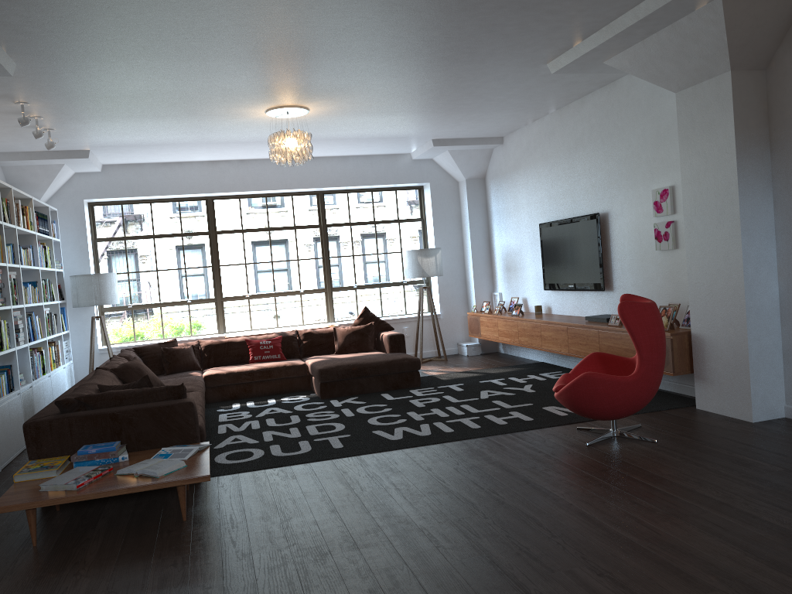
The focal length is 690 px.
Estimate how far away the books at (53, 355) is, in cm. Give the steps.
Opposite edges: (51, 341), (54, 369)
True size ~ 32.3 cm
Size in pixels = sqrt((54 - 51)**2 + (369 - 341)**2) = 28 px
Distance = focal length * true size / size in pixels = 690 * 32.3 / 28 = 796.0 cm
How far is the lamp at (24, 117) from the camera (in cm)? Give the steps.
Opposite edges: (16, 101), (28, 124)
True size ~ 22.5 cm
Size in pixels = sqrt((28 - 16)**2 + (124 - 101)**2) = 26 px
Distance = focal length * true size / size in pixels = 690 * 22.5 / 26 = 597.1 cm
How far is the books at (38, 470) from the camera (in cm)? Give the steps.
Opposite edges: (16, 472), (67, 465)
True size ~ 31.9 cm
Size in pixels = sqrt((67 - 16)**2 + (472 - 465)**2) = 51 px
Distance = focal length * true size / size in pixels = 690 * 31.9 / 51 = 431.6 cm
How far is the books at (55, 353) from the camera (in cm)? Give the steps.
Opposite edges: (52, 341), (56, 368)
True size ~ 31.1 cm
Size in pixels = sqrt((56 - 52)**2 + (368 - 341)**2) = 27 px
Distance = focal length * true size / size in pixels = 690 * 31.1 / 27 = 794.8 cm
